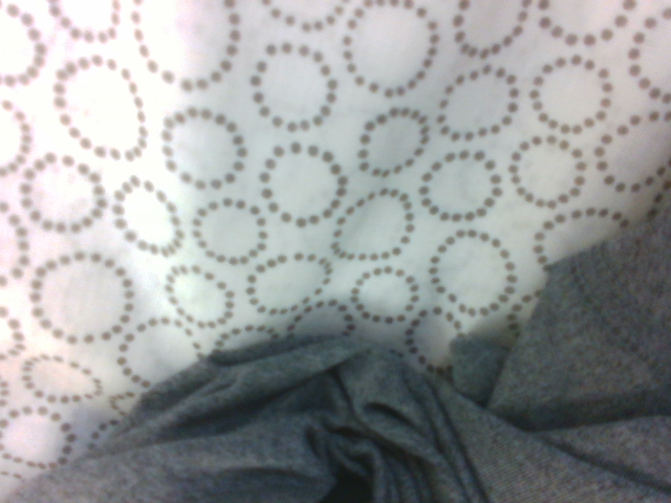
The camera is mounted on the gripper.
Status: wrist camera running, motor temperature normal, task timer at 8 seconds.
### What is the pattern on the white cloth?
It has rings made of small brownish-grey dots.

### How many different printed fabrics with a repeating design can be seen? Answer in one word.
One

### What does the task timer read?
8 seconds

### In this picture, how far from the camera is the circle-patterned sheet at pixel <315, 189> in inches?
4.4 inches

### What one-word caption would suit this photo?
Fabric

